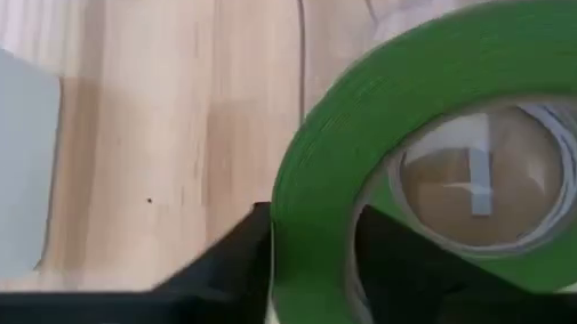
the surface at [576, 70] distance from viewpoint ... 8 centimetres
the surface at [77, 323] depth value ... 3 centimetres
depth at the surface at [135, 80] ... 30 centimetres
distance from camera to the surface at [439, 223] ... 20 centimetres
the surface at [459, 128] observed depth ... 20 centimetres
